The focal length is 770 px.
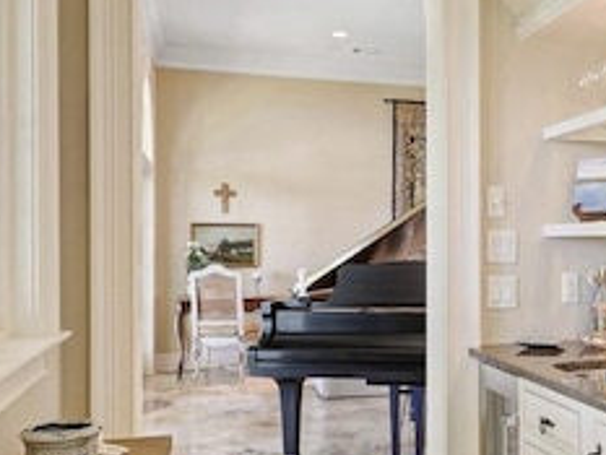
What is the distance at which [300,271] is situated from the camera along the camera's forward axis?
347 inches

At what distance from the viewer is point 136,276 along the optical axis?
9.10ft

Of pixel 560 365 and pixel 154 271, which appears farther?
pixel 154 271

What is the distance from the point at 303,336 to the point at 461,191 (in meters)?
2.04

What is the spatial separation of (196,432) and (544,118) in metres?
3.78

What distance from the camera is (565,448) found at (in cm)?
211

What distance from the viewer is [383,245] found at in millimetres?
5559

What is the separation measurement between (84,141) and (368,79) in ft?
21.4

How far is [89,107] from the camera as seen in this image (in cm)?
272

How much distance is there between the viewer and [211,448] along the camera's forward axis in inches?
208

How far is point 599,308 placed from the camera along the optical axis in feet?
9.06

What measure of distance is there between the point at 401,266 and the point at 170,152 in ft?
14.1

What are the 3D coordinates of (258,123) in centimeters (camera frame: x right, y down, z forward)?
(-42, -114, 884)

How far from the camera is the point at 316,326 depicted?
184 inches

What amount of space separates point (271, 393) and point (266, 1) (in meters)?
3.37

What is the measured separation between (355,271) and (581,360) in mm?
2813

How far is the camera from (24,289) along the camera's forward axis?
8.11 feet

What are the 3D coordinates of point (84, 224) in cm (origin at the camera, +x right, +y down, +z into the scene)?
(-67, -1, 272)

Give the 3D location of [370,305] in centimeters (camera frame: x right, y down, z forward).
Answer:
(47, 52, 510)

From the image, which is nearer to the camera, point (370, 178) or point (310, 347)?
point (310, 347)

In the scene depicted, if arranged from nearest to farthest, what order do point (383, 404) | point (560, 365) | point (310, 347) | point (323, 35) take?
1. point (560, 365)
2. point (310, 347)
3. point (383, 404)
4. point (323, 35)

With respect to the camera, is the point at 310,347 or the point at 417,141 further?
the point at 417,141

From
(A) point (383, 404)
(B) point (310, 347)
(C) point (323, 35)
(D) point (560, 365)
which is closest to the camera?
(D) point (560, 365)
